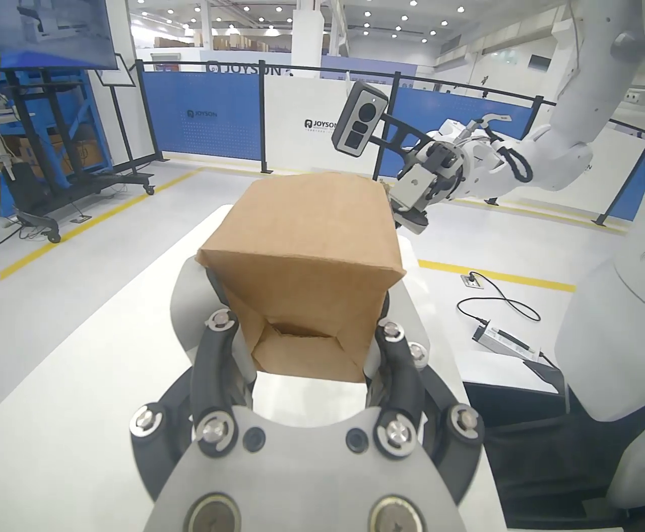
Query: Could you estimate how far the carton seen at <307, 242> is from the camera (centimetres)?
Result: 9.3 centimeters
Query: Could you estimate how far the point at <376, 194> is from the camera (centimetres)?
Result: 12.1 centimeters
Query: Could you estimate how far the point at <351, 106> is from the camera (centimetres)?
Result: 24.6 centimeters
